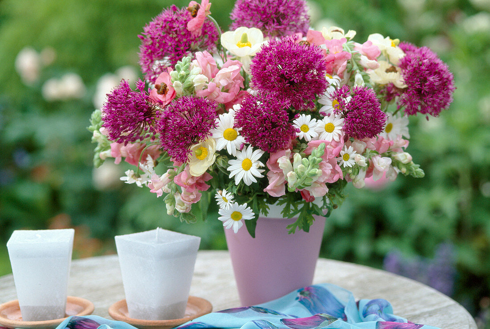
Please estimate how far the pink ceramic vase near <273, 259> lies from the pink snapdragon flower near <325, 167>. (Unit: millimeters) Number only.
221
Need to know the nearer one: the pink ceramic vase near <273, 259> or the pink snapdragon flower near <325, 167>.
pink snapdragon flower
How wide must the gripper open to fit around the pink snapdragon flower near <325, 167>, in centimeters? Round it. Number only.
6
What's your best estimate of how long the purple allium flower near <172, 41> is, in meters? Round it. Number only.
0.12
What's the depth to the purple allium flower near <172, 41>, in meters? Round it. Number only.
1.07
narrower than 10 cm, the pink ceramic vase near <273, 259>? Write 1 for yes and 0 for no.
0
